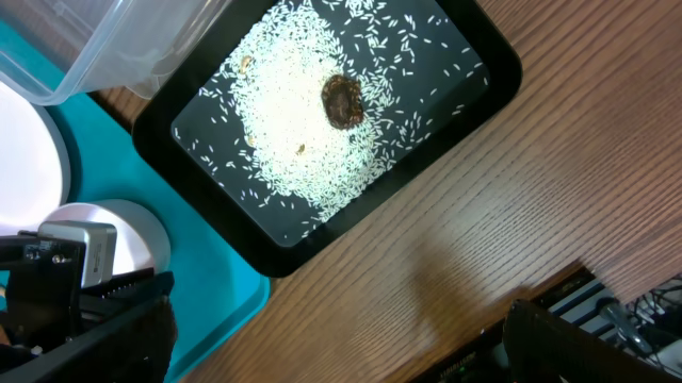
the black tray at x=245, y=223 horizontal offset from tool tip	left by 9.2 centimeters
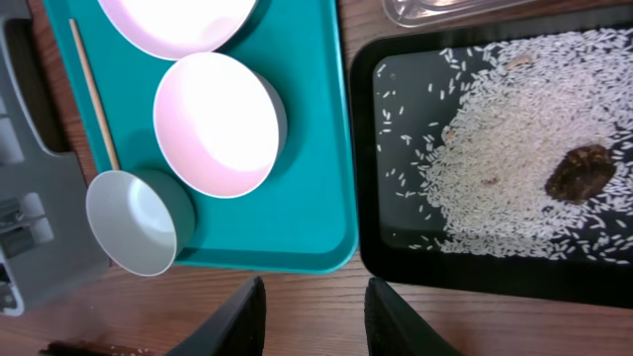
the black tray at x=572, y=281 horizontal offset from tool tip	right by 19.2 centimeters
